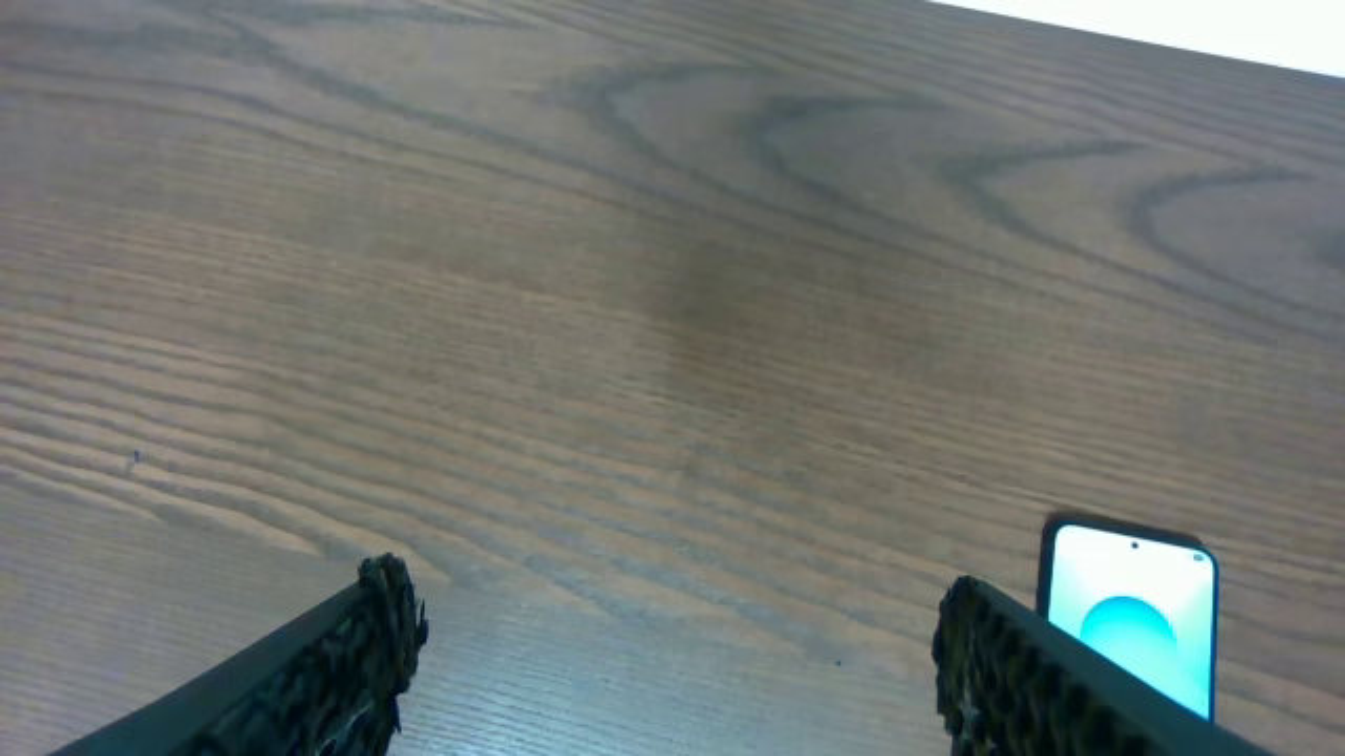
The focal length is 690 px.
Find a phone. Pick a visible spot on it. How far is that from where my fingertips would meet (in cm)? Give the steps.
Where the fingertips would meet: pixel (670, 620), depth ≈ 9.5 cm
Phone: pixel (1127, 576), depth ≈ 30.1 cm
Forward = object depth - fingertip depth = 30.1 - 9.5 = 20.6 cm
Right of the fingertips ≈ 20.1 cm
Down from the fingertips ≈ 5.4 cm
Total distance = √(forward² + right² + down²) = √(20.6² + 20.1² + 5.4²) = 29.3 cm
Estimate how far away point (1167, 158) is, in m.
0.357
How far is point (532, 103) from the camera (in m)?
0.357
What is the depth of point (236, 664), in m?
0.068
